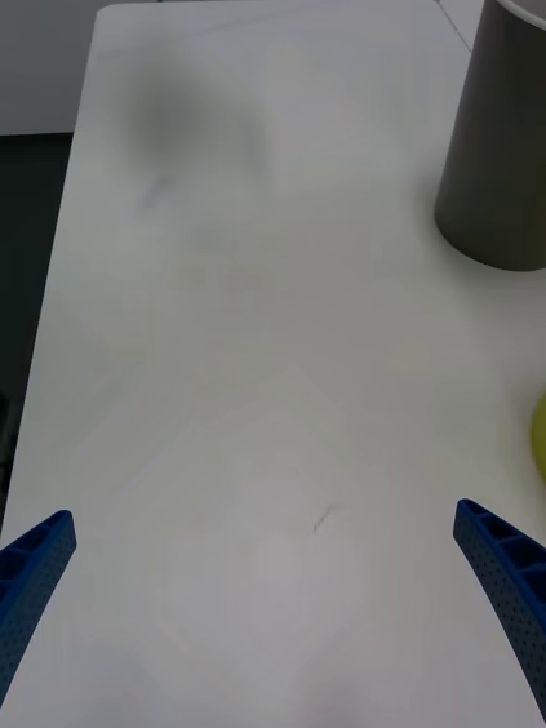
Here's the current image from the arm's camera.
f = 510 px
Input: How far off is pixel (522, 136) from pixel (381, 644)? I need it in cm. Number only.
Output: 41
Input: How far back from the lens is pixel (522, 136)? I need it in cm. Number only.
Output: 42
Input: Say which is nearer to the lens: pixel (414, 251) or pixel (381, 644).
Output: pixel (381, 644)
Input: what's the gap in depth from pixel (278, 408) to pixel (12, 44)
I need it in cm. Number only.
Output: 112
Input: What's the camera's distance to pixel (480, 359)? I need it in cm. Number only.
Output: 47
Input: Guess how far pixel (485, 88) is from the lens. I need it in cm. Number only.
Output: 43
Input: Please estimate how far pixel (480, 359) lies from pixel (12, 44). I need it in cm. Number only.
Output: 176
